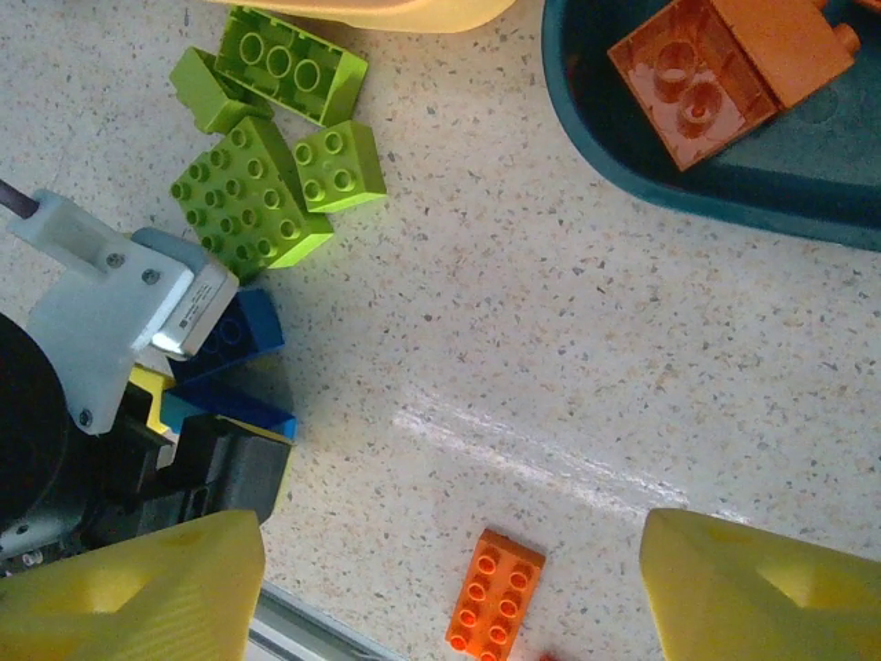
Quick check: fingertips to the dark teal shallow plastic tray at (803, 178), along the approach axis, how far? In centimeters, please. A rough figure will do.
Looks like 12 cm.
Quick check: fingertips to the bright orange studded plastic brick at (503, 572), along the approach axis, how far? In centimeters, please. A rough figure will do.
Looks like 11 cm.
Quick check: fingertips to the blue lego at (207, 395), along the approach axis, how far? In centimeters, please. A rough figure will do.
Looks like 18 cm.
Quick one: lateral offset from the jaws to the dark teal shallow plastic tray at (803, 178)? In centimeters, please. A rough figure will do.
Around 12 cm right.
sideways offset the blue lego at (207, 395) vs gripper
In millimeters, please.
Around 129 mm left.
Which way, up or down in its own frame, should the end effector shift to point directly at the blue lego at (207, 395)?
To aim directly at the blue lego at (207, 395), the end effector must shift, in its own frame, down.
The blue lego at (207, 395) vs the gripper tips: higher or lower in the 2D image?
In the 2D image, the blue lego at (207, 395) appears higher than the gripper tips.
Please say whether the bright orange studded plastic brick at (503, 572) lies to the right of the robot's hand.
yep
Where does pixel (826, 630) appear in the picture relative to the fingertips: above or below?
Pixel (826, 630) appears below the fingertips in the picture.
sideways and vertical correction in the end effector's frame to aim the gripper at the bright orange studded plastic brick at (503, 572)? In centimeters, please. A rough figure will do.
Move the gripper 3 cm right and 14 cm down.
